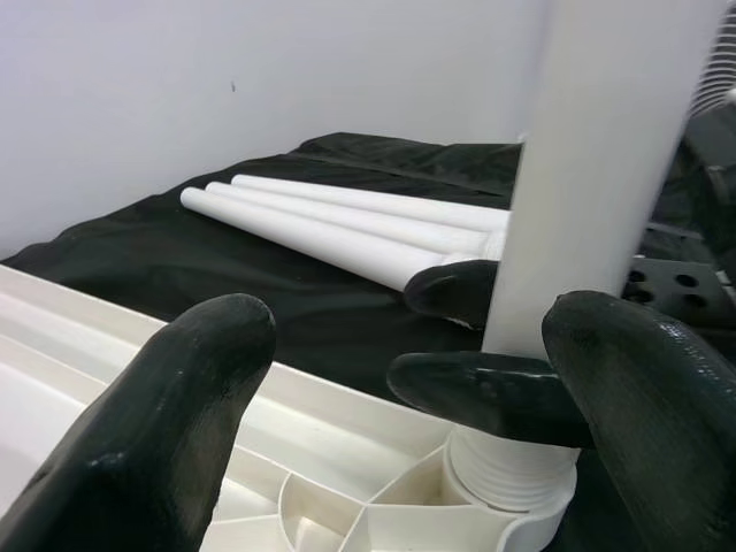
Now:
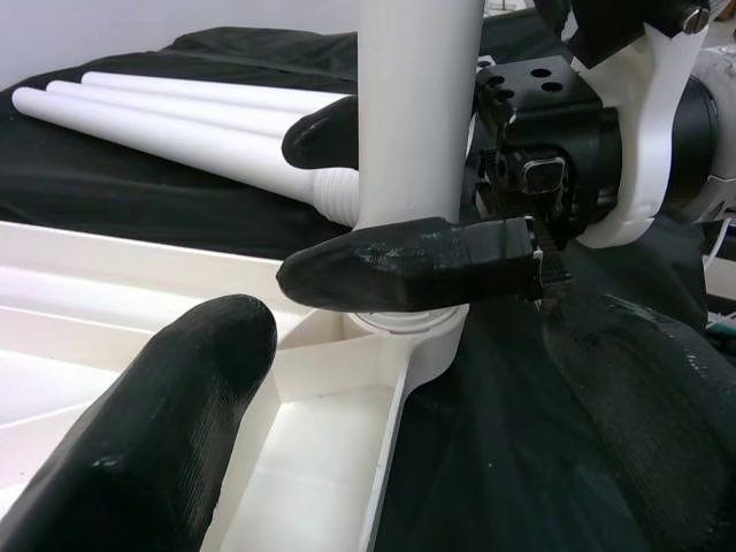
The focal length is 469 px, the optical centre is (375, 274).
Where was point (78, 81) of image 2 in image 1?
[230, 182]
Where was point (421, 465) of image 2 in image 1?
out of view
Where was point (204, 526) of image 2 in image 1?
on the gripper
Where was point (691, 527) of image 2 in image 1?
on the gripper
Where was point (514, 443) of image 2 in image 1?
out of view
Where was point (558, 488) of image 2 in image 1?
out of view
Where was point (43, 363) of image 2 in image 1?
hidden
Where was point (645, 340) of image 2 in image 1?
on the gripper
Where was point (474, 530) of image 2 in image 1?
out of view
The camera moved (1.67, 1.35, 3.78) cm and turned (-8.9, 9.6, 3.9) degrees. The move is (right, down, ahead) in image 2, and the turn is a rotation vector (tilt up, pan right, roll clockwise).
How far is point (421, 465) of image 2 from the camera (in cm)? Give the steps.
Match in image 1: out of view, so can't triangulate
Estimated depth: about 17.8 cm
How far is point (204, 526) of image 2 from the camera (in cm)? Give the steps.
Match in image 1: it moves with the camera, so can't triangulate
Estimated depth: about 6.7 cm
